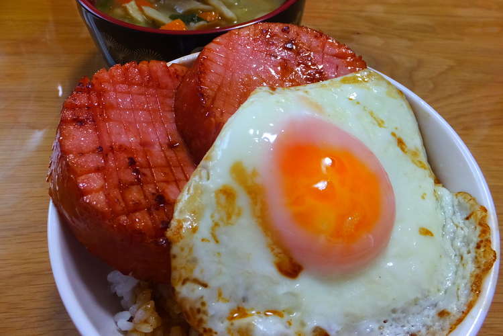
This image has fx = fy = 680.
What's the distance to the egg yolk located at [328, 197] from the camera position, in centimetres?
18.7 centimetres
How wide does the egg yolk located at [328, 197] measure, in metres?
0.044 metres
